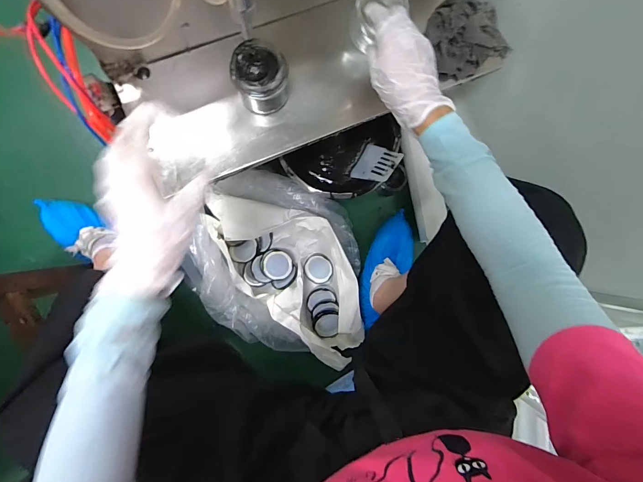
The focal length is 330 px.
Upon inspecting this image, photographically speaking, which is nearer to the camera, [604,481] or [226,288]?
[604,481]

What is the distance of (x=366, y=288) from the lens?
0.693 m

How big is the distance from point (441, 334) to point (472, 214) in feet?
0.610

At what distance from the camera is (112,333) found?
0.870 feet

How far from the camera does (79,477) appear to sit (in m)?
0.255

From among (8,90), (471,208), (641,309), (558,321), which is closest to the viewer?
(558,321)

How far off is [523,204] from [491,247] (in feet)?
0.181

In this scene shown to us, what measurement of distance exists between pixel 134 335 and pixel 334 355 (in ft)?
1.472

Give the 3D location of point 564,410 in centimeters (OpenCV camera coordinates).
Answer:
(16.2, 11.3, 21.7)

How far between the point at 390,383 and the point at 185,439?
0.279 meters

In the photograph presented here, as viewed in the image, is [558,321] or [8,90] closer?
[558,321]

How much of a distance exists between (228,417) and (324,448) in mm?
139

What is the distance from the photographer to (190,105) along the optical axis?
44.5cm

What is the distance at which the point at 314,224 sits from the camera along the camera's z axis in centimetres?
68.5

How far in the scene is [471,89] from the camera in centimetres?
68.0

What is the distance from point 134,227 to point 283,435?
0.334 meters

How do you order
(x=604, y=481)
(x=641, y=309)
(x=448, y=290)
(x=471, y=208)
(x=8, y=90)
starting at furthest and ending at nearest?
(x=8, y=90) > (x=641, y=309) > (x=448, y=290) > (x=471, y=208) > (x=604, y=481)

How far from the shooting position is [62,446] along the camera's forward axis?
0.262m

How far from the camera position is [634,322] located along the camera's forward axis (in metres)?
0.583

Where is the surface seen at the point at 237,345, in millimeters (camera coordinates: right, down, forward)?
(-169, 211, 685)

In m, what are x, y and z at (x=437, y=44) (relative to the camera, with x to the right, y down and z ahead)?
(0.155, -0.263, 0.430)

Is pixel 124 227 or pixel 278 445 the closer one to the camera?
pixel 124 227

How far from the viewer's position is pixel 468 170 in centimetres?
33.0
